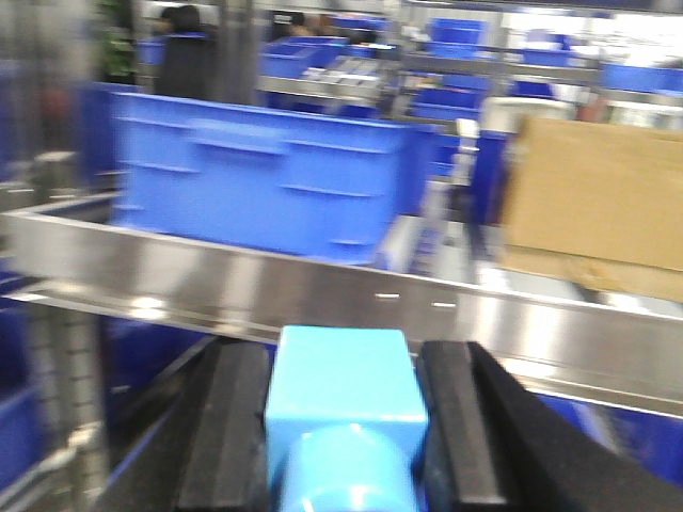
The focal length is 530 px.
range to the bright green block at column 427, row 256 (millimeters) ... Bright green block not found
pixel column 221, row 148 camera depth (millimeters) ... 544
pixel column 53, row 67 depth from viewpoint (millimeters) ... 642
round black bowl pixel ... Can't see any round black bowl
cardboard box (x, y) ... column 598, row 204
